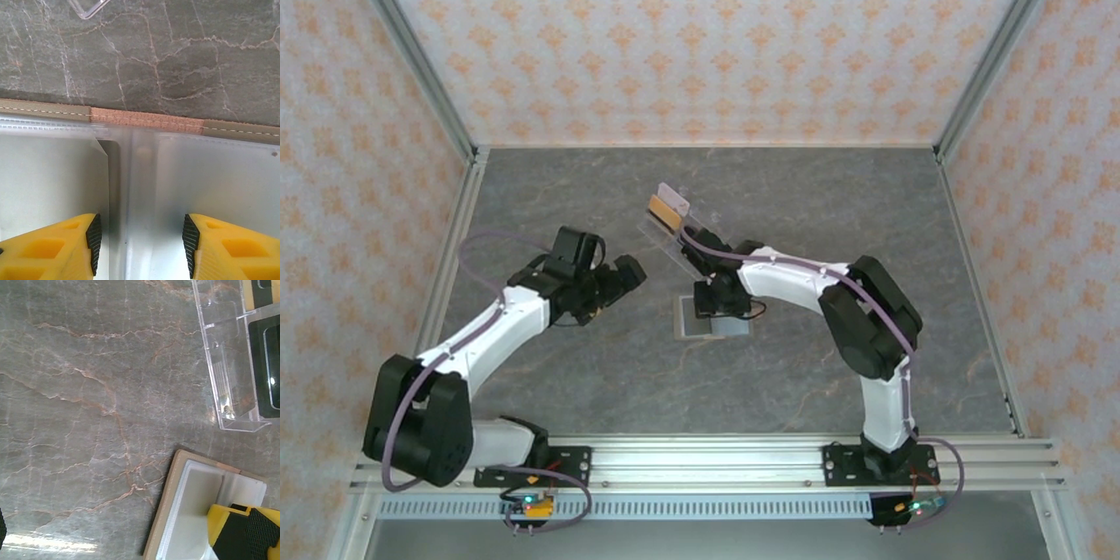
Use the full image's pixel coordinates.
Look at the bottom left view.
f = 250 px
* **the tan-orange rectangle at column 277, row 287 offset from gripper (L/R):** 11 cm to the right.
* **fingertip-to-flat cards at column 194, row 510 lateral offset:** 6 cm to the right.
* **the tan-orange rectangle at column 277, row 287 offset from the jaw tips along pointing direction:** 15 cm.
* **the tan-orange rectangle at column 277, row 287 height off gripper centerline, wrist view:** 9 cm up.
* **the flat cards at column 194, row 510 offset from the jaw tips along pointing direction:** 11 cm.
